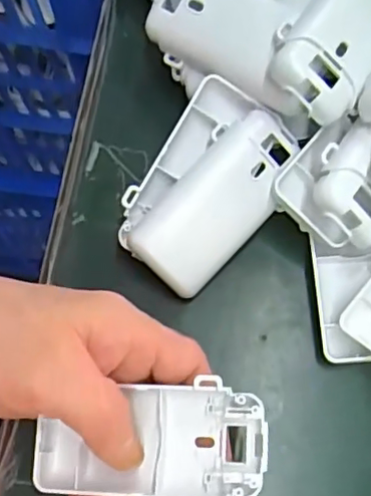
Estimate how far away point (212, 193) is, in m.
0.280
